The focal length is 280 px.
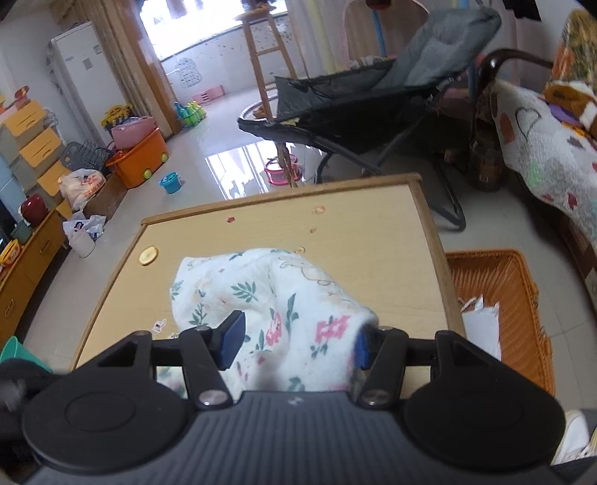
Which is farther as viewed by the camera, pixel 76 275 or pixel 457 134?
pixel 76 275

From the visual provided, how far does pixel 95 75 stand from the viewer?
5.625 ft

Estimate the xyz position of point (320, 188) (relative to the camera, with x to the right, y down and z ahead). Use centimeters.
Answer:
(3.5, -9.0, 38.9)

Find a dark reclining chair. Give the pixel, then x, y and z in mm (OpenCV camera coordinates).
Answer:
(355, 112), at (147, -342, 615)

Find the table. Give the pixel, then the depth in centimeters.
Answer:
(355, 239), 31.3 centimeters

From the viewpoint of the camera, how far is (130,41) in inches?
71.39

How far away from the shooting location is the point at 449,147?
1.042 meters

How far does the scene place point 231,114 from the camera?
99.85 inches

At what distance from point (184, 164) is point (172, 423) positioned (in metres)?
2.156

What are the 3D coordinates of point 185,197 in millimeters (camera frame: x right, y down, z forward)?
(-644, -315, 1515)

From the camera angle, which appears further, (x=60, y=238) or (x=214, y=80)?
(x=214, y=80)

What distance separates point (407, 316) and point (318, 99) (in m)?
0.993

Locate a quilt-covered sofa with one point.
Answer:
(541, 157)

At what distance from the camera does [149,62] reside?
213.2cm

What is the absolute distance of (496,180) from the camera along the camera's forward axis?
2.851 ft

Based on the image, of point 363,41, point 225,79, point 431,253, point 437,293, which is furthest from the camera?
point 225,79

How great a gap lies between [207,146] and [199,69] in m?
2.359

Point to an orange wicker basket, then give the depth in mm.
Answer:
(496,284), 578 mm

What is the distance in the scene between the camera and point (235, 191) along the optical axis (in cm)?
139.3

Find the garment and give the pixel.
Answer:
(284, 299)

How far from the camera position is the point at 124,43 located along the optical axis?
1.756 metres

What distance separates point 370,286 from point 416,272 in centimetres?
4.9
